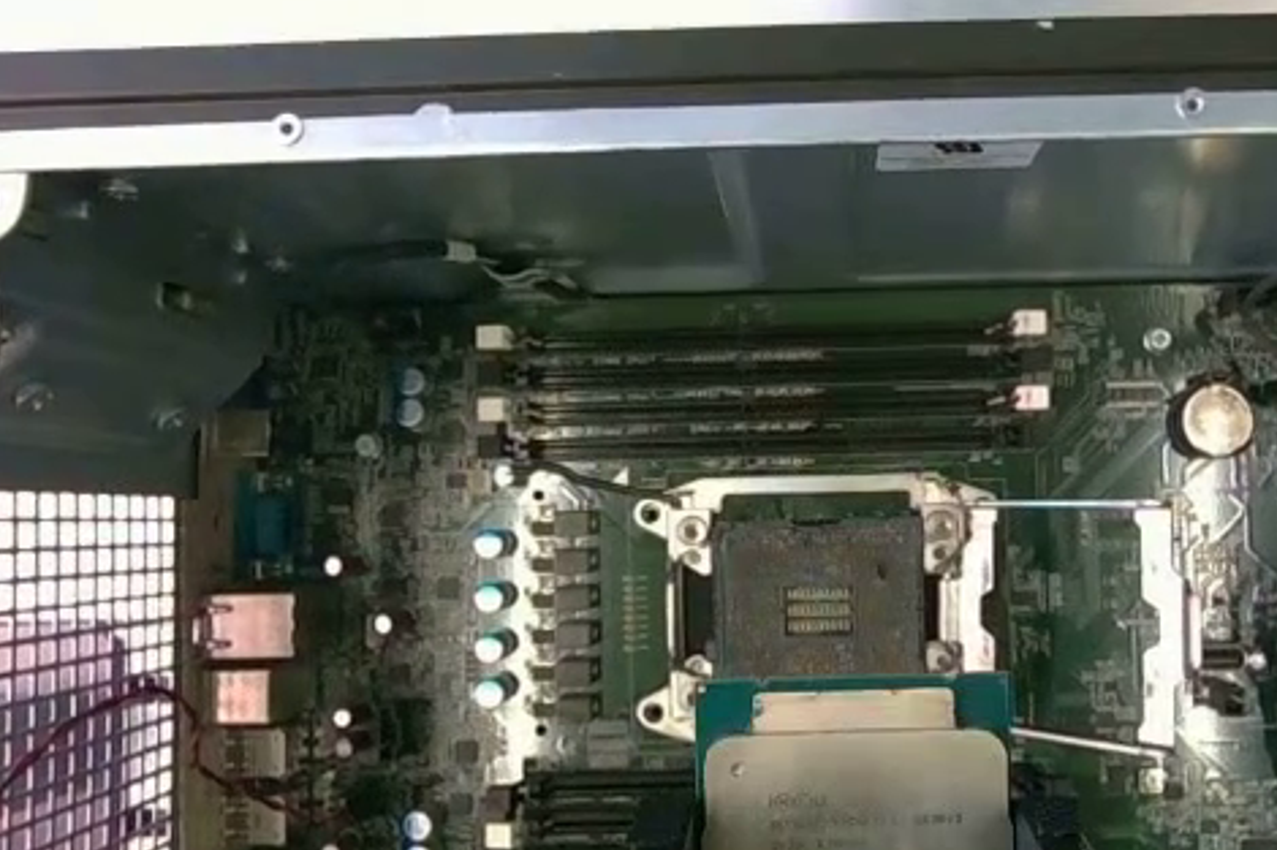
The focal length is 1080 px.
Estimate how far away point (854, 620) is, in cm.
30.1
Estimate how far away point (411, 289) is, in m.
0.297
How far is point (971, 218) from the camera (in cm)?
24.8
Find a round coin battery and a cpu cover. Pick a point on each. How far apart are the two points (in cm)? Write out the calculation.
Round coin battery: pixel (1207, 416), depth ≈ 30.2 cm
Cpu cover: pixel (1161, 625), depth ≈ 30.3 cm
Offset across the image ≈ 6.0 cm
Depth offset = 30.3 - 30.2 = 0.1 cm
Straight-line distance = √(offset across the image² + depth offset²) = √(6.0² + 0.1²) = 6.0 cm
